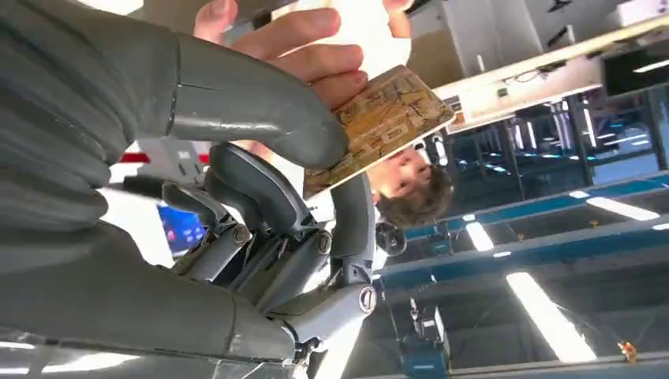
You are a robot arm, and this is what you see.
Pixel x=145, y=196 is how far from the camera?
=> 1.21 m
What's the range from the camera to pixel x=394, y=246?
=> 2.15 m
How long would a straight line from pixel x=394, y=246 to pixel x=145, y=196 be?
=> 1.44 m
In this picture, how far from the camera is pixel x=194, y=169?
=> 1.40 m
